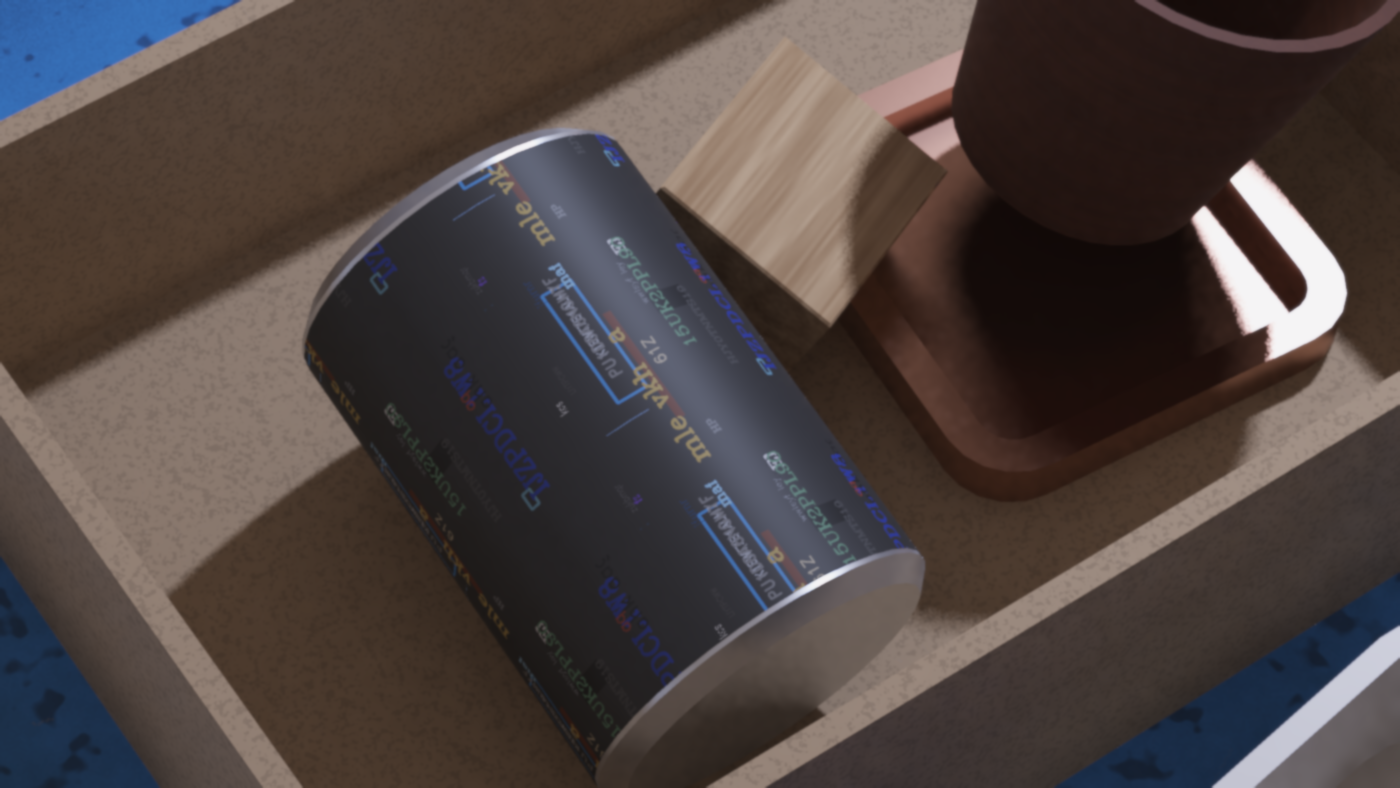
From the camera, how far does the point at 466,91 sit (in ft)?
2.78

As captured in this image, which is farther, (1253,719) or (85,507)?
(1253,719)

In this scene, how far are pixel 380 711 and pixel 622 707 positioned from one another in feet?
0.26

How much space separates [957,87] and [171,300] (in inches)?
6.66

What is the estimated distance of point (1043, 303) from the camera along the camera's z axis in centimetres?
83.5

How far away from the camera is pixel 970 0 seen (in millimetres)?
884

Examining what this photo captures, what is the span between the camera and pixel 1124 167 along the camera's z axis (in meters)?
0.79

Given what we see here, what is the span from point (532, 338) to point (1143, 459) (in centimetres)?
15.1

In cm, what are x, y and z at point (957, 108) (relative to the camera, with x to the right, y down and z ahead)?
(5.3, -5.9, 82.1)

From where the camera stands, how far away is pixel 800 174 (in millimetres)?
802

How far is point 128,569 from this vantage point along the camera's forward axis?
2.342 feet

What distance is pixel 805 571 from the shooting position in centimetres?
71.6

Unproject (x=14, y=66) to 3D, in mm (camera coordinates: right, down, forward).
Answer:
(-149, -71, 871)

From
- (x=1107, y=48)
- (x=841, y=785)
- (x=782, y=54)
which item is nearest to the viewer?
(x=841, y=785)

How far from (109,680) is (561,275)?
0.12 m

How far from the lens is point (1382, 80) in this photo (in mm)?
847

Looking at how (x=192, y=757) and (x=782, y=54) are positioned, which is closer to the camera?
(x=192, y=757)
